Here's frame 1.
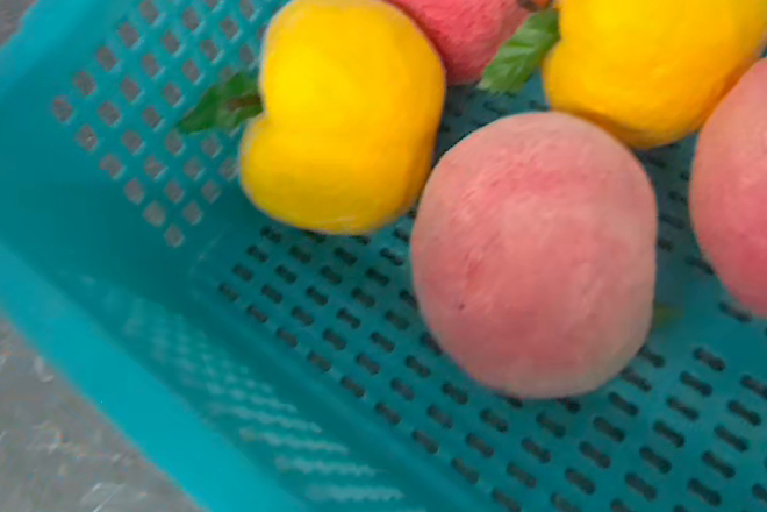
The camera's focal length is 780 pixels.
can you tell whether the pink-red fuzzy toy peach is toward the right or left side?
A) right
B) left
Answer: A) right
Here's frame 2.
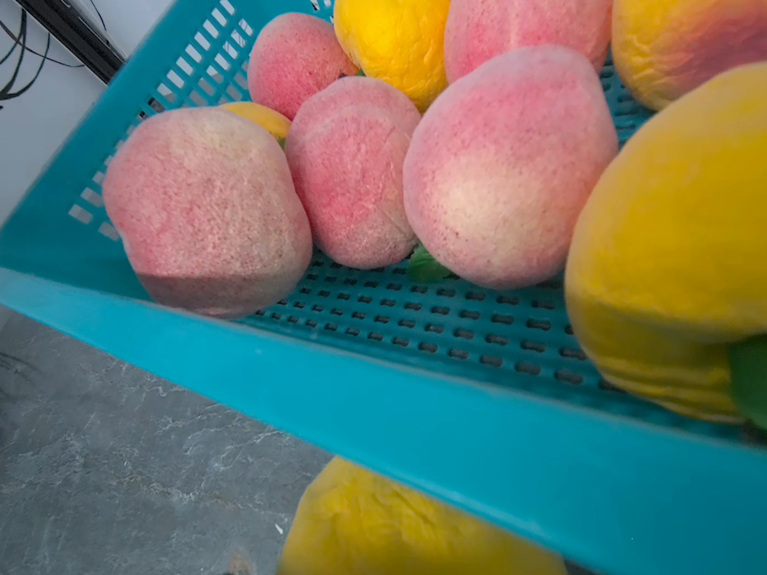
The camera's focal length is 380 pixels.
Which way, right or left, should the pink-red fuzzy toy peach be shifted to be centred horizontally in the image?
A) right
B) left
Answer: A) right
